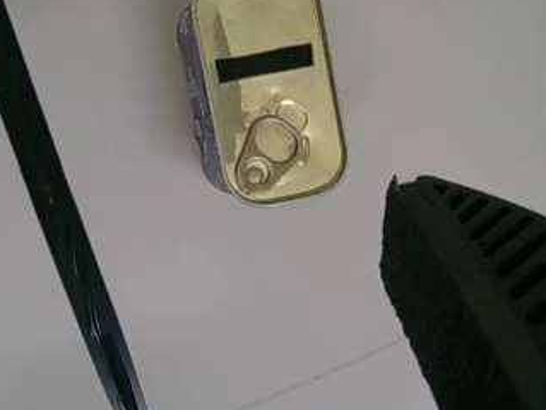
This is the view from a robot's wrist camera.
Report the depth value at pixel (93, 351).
31.1 cm

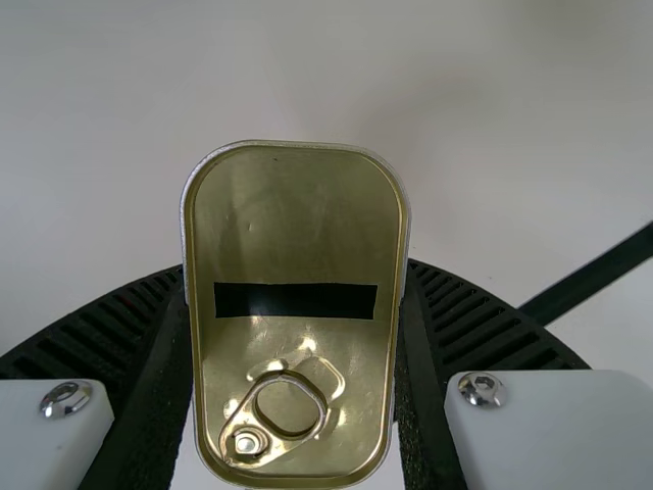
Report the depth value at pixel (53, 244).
23.7 cm

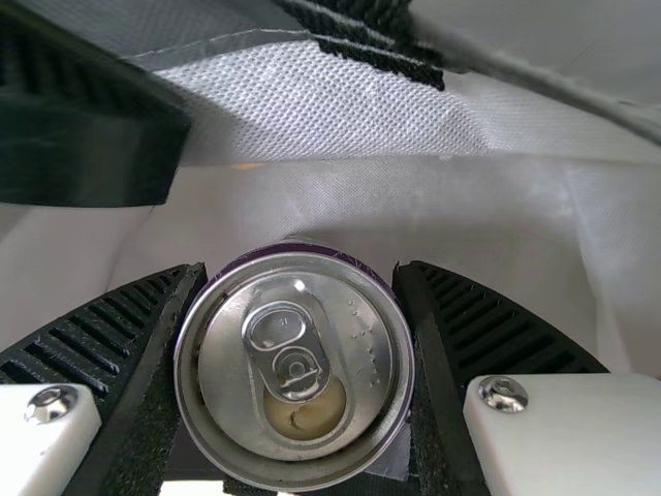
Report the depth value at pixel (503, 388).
6.6 cm

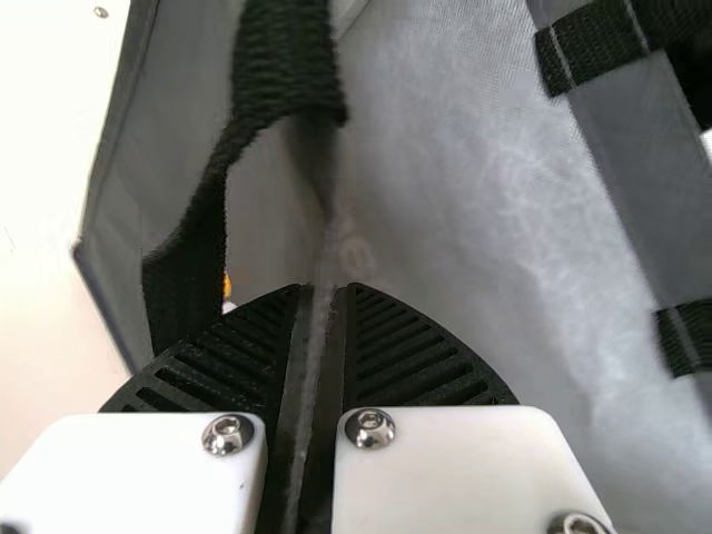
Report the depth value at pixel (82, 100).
46.3 cm

